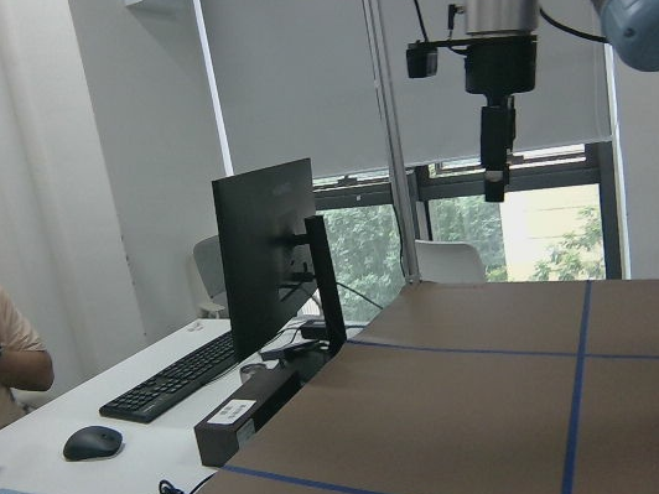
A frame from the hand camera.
(1) How far do you reckon the surface at (105, 328) is from the surface at (177, 270)?
(A) 102 in
(B) 14 in
(C) 28 in
(D) 53 in
Solution: B
(2) How far do you reckon the surface at (149, 407) is from the surface at (577, 435)?
(A) 58 in
(B) 199 in
(C) 107 in
(D) 31 in
Solution: D
(3) How far do you reckon the surface at (424, 374) is from the surface at (446, 295)?
(A) 16 in
(B) 31 in
(C) 63 in
(D) 8 in
Solution: A
